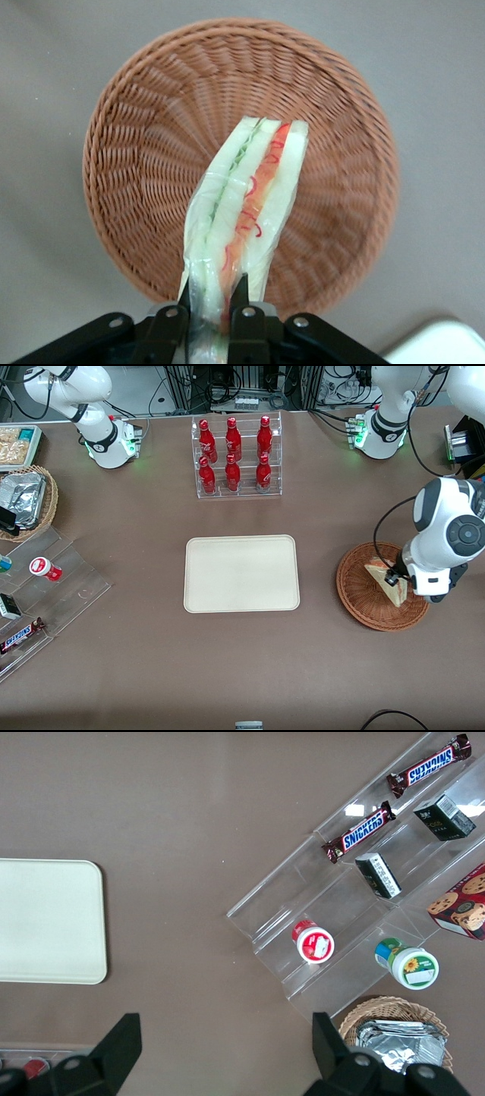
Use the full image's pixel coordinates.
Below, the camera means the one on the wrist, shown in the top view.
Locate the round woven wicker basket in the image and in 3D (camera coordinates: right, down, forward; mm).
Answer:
(144, 126), at (-103, -58, 327)

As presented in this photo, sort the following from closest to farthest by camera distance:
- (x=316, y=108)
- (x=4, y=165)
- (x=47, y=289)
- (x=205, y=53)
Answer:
(x=205, y=53)
(x=316, y=108)
(x=4, y=165)
(x=47, y=289)

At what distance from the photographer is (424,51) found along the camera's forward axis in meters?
0.29

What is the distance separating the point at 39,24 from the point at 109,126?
0.492 ft

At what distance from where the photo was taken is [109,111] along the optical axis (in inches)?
11.51

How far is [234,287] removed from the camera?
14.6 centimetres

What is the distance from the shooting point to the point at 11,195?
38.3 centimetres

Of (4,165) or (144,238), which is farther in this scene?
(4,165)

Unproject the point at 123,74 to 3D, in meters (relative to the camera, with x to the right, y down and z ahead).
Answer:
(-0.107, -0.096, 0.280)

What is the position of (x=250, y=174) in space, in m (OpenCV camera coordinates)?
(0.005, -0.004, 0.185)

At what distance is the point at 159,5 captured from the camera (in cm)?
31.6

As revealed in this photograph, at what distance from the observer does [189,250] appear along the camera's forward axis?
0.510 feet

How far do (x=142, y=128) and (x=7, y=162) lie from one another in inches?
7.40

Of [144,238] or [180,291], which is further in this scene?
[144,238]

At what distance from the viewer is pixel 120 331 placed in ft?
0.34

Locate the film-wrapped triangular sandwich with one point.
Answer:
(246,207)

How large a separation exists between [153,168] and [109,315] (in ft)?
0.79

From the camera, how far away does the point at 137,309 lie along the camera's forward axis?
391 millimetres
